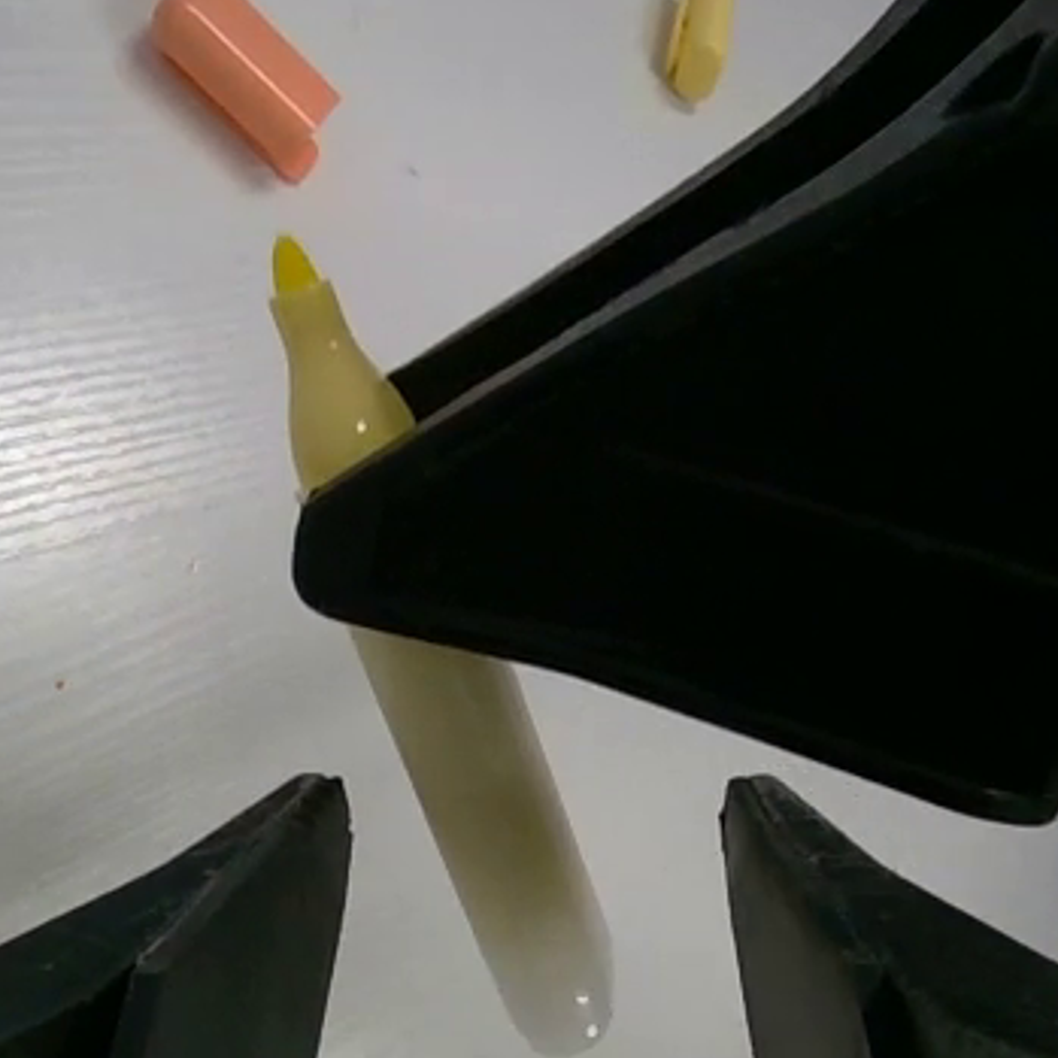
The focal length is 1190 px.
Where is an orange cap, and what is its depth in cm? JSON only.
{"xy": [210, 28], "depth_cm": 25.3}
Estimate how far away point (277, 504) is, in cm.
25.6
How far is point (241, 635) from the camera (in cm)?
24.3
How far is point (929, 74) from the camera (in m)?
0.122
